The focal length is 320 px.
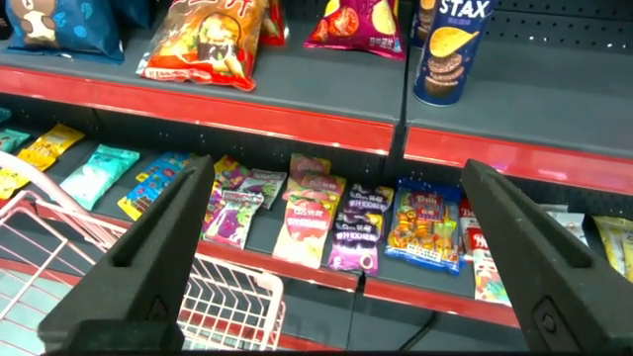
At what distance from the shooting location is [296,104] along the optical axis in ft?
1.397

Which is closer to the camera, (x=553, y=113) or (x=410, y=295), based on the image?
(x=553, y=113)

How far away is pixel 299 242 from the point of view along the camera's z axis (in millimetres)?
742

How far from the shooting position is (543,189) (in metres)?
0.845

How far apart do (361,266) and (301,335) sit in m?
0.469

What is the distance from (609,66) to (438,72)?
1.149ft

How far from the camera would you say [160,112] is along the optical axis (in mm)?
468

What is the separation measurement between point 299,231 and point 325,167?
21.5 centimetres

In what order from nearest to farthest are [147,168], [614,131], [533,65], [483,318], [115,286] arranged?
[115,286], [614,131], [533,65], [483,318], [147,168]

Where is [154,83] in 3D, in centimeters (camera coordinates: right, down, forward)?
(-23.4, -14.3, 46.4)

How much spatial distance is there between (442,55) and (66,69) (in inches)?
21.64

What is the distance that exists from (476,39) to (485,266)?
1.668ft

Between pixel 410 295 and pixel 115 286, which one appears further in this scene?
pixel 410 295

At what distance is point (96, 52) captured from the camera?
0.515 metres

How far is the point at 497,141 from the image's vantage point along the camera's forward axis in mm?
391

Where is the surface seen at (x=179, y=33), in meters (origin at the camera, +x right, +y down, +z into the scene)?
(-0.197, -0.213, 0.461)

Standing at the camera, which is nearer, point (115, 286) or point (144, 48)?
point (115, 286)

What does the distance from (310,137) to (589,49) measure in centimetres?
53.2

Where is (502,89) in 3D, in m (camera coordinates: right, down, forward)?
(0.270, -0.137, 0.475)

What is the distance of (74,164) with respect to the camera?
39.06 inches

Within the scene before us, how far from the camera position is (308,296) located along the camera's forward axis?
1087 millimetres

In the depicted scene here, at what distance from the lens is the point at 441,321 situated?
1048 mm

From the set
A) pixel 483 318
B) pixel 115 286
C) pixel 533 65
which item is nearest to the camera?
pixel 115 286
